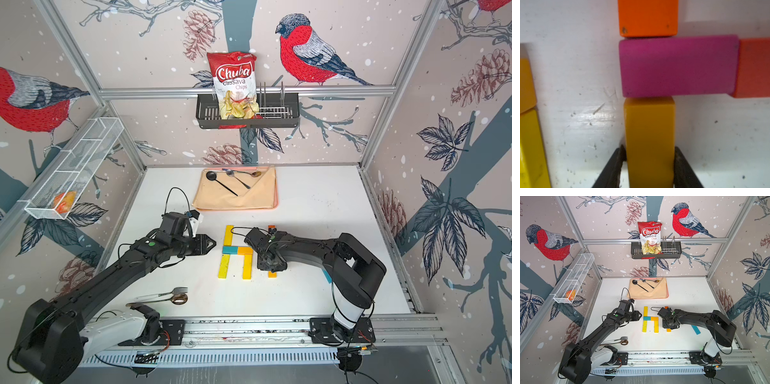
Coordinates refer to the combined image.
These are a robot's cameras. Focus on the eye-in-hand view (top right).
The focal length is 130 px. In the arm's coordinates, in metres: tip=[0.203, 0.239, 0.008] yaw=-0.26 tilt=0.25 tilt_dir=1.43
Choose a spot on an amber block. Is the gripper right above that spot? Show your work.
Amber block: pixel (650, 125)
Where the gripper would land: (644, 154)
Error right in the image ≈ 0.003 m
Error up in the image ≈ 0.031 m
Image right, in the arm's axes = (cos(yaw), sin(yaw)) = (cos(-0.26), sin(-0.26)) = (0.966, -0.257)
Image up, in the arm's axes = (-sin(yaw), cos(yaw)) = (0.257, 0.966)
Move = error right * image right + error up * image up = 0.003 * (0.966, -0.257) + 0.031 * (0.257, 0.966) = (0.011, 0.029) m
Goal = tip + move = (0.203, 0.239) + (0.011, 0.029) = (0.214, 0.268) m
Length of the move = sqrt(0.011^2 + 0.029^2) = 0.031 m
Lined up (within 0.02 m)? 0.031 >= 0.02, so no
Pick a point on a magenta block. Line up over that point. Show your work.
Magenta block: pixel (678, 66)
Where the gripper would land: (644, 154)
Error right in the image ≈ 0.018 m
Error up in the image ≈ 0.062 m
Image right, in the arm's axes = (cos(yaw), sin(yaw)) = (cos(-0.26), sin(-0.26)) = (0.966, -0.257)
Image up, in the arm's axes = (-sin(yaw), cos(yaw)) = (0.257, 0.966)
Move = error right * image right + error up * image up = 0.018 * (0.966, -0.257) + 0.062 * (0.257, 0.966) = (0.033, 0.055) m
Goal = tip + move = (0.203, 0.239) + (0.033, 0.055) = (0.236, 0.294) m
Length of the move = sqrt(0.033^2 + 0.055^2) = 0.064 m
Lined up before the move (within 0.02 m)? 0.064 >= 0.02, so no
